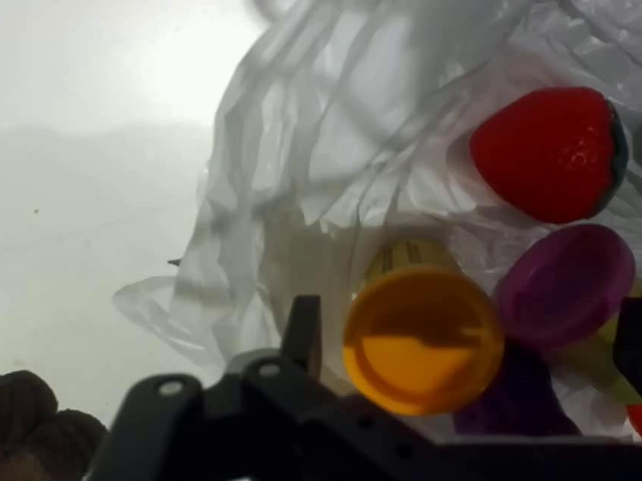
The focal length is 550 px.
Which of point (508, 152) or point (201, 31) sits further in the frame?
point (201, 31)

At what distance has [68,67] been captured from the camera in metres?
0.208

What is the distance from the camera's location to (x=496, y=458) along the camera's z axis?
87 millimetres

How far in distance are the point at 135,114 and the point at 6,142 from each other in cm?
5.2

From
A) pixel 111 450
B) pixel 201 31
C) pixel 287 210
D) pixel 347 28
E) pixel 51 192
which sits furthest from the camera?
pixel 51 192

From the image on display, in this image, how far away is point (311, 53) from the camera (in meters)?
0.157

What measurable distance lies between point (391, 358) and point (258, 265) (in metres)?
0.050

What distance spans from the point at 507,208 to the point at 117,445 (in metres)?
0.158

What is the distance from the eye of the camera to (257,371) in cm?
11.5

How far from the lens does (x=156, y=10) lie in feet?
0.652

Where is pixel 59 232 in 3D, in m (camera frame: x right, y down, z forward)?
(-0.104, -0.003, 0.231)

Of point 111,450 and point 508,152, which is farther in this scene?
point 508,152

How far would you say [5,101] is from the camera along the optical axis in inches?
8.47

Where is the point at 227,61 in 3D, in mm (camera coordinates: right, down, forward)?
(-33, -65, 202)

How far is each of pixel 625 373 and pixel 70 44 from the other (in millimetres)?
213

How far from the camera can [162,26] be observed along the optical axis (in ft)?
0.658

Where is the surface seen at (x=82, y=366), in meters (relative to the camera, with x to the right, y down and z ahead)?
(-0.104, 0.055, 0.252)

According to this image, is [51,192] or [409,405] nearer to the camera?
[409,405]

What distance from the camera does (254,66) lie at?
0.154m

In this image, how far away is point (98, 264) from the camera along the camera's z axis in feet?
0.770

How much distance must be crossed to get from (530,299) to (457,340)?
41 mm

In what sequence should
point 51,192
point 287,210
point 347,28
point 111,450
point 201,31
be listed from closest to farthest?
point 111,450
point 347,28
point 287,210
point 201,31
point 51,192

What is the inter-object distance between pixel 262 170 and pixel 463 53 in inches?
2.58
